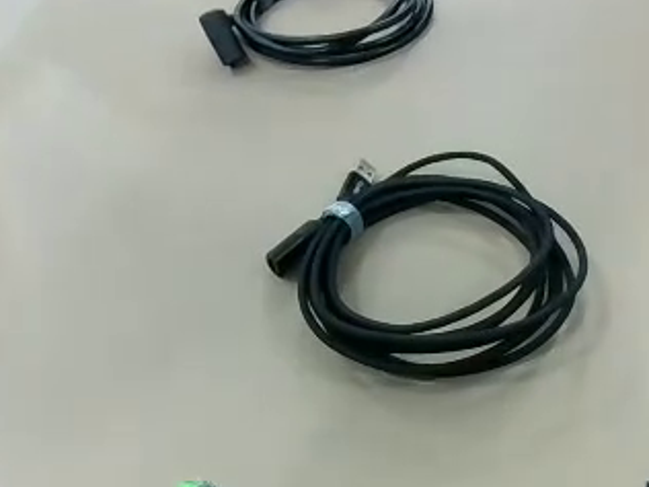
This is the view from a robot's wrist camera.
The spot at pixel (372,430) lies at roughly 12.5 inches from the camera.
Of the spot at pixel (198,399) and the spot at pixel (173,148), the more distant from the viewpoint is the spot at pixel (173,148).
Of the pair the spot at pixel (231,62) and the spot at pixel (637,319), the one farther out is the spot at pixel (231,62).
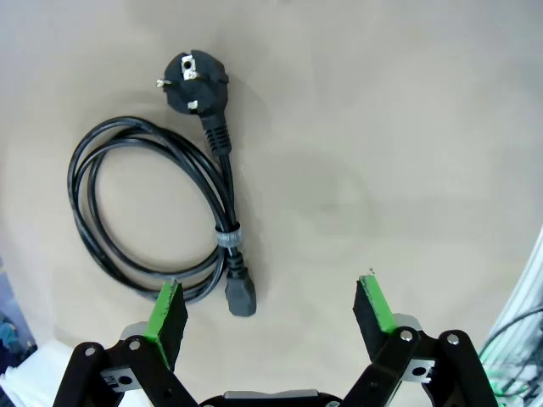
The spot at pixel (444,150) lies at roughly 7.1 inches from the camera.
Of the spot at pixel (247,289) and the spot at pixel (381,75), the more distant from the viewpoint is the spot at pixel (247,289).
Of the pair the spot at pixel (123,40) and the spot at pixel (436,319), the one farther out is the spot at pixel (436,319).
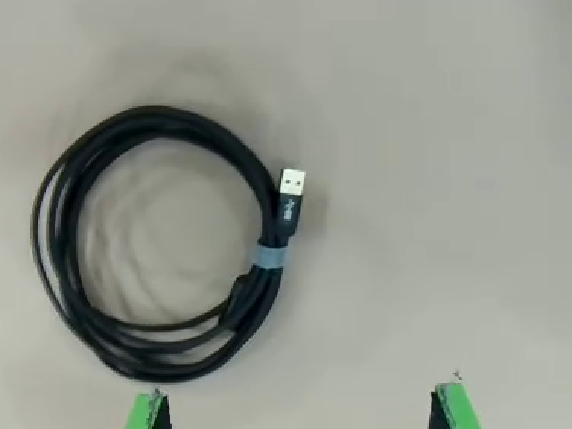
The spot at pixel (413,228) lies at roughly 11.6 inches from the camera.
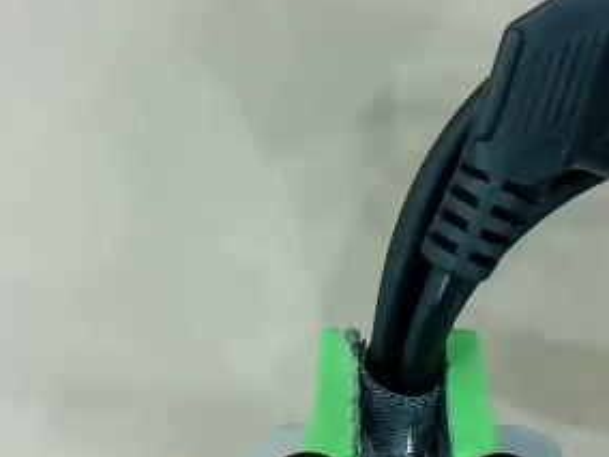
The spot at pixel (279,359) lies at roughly 8.5 inches from the camera.
